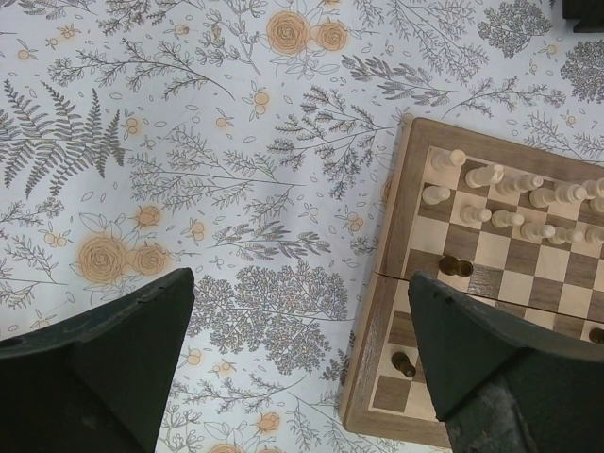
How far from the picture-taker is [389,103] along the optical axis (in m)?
0.347

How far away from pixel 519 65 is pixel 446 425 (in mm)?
373

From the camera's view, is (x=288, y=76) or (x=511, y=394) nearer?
(x=511, y=394)

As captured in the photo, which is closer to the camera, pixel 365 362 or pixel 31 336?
pixel 31 336

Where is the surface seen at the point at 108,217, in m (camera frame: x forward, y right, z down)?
(0.326, -0.174, -0.011)

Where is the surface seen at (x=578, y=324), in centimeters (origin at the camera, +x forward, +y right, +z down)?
(34.3, 25.9, 8.9)

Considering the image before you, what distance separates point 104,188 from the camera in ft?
1.065

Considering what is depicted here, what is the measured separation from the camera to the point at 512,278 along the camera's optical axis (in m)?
0.336

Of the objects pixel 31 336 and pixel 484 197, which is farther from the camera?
pixel 484 197

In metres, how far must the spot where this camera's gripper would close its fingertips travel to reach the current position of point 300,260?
0.194

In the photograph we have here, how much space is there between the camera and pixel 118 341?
89mm

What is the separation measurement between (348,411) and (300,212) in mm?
184

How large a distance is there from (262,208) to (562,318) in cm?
29.9

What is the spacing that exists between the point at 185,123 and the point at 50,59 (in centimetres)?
12.7

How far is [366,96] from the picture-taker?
345 millimetres

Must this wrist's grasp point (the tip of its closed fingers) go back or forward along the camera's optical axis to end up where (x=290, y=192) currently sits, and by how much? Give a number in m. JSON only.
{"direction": "forward", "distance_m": 0.191}

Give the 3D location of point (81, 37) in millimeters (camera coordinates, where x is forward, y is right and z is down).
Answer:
(320, -195, -169)

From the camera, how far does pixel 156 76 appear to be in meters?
0.326

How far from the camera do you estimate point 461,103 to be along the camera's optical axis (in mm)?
353

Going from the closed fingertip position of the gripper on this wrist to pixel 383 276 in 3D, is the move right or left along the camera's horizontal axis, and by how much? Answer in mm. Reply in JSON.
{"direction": "right", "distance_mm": 73}

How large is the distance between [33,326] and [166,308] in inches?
11.29

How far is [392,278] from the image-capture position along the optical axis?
325 millimetres

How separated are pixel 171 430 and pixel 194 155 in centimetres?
25.4

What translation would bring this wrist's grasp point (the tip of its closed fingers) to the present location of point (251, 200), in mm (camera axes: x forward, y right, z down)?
(188, -45, -46)

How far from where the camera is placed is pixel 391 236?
1.063 feet
